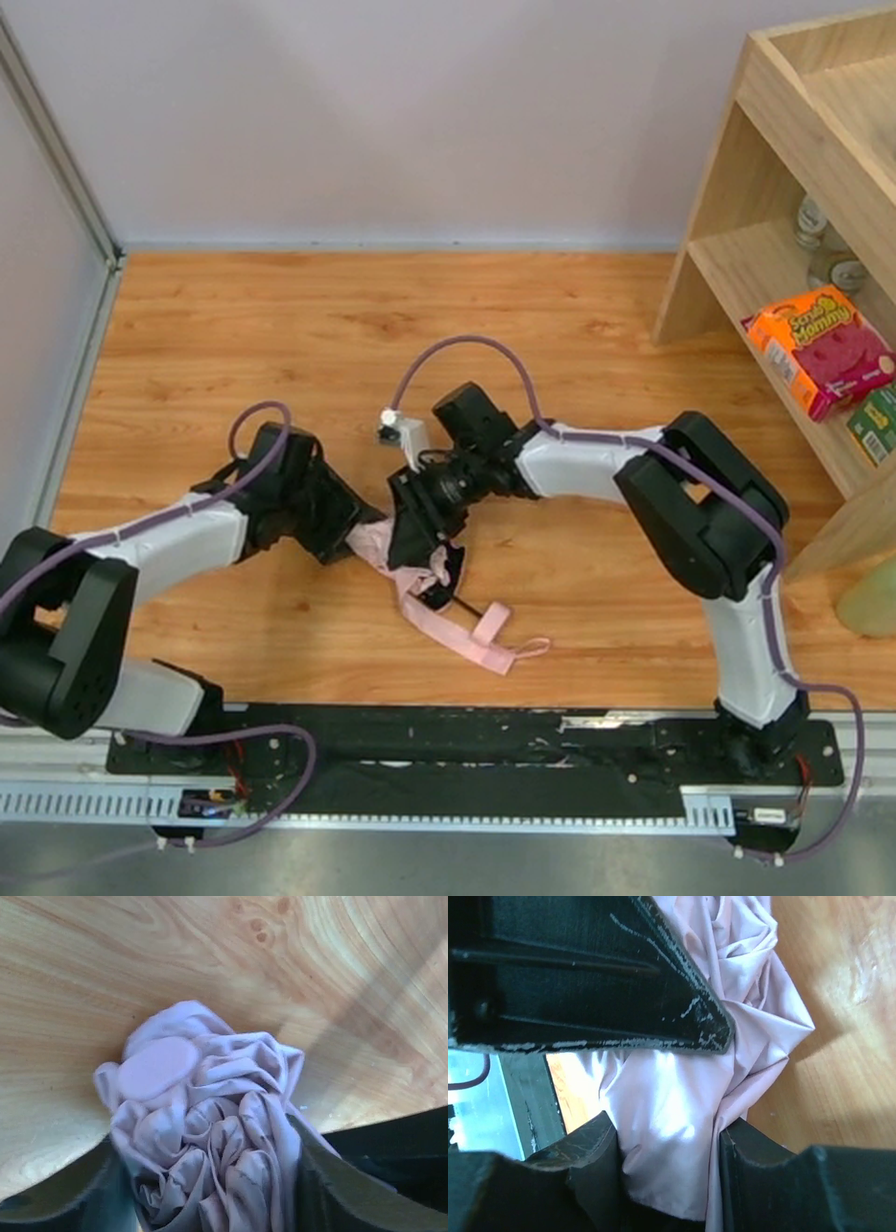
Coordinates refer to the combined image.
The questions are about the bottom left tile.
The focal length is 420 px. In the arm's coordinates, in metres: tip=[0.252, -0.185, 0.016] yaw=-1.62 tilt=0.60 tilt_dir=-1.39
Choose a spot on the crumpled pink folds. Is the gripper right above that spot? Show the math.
Crumpled pink folds: pixel (211, 1145)
Spot straight below the gripper: (189, 1092)
Offset right in the image ≈ -0.017 m (measured parallel to the ground, though from here the point appears right of the landing spot)
Offset up in the image ≈ 0.026 m (measured parallel to the ground, though from here the point appears below the landing spot)
Image right, in the arm's axes = (cos(yaw), sin(yaw)) = (cos(-1.62), sin(-1.62)) = (-0.049, -0.999)
Image up, in the arm's axes = (-sin(yaw), cos(yaw)) = (0.999, -0.049)
Move = offset right × image right + offset up × image up = -0.017 × (-0.049, -0.999) + 0.026 × (0.999, -0.049) = (0.027, 0.016) m
New position = tip + move = (0.252, -0.185) + (0.027, 0.016) = (0.279, -0.169) m
Distance to move = √(0.027² + 0.016²) = 0.031 m
Lined up (within 0.02 m)? 0.031 ≥ 0.02, so no
